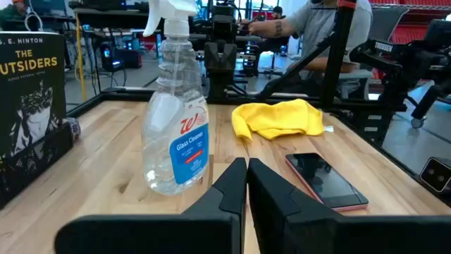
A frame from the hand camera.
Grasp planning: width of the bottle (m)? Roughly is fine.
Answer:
It measures about 0.09 m.
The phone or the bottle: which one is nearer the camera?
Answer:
The bottle.
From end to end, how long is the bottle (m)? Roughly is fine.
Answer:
It's about 0.24 m long.
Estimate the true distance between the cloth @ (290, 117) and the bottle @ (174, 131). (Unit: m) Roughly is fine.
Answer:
Close to 0.37 m.
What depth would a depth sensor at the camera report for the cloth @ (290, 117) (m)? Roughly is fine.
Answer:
About 0.60 m from the camera.
